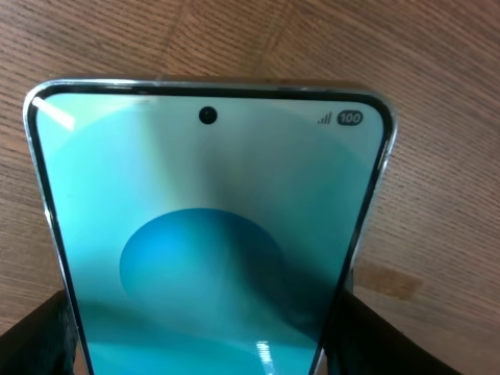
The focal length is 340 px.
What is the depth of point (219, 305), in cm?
8.1
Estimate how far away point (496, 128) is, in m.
0.163
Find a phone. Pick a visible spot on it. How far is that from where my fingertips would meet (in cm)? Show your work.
Where the fingertips would meet: pixel (198, 308), depth ≈ 9.5 cm
Phone: pixel (208, 177), depth ≈ 6.6 cm
Forward = object depth − fingertip depth = 6.6 − 9.5 = -2.9 cm
Right of the fingertips ≈ 0.2 cm
Down from the fingertips ≈ -3.6 cm
Distance = √(forward² + right² + down²) = √((-2.9)² + 0.2² + (-3.6)²) = 4.6 cm
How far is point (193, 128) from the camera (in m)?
0.061
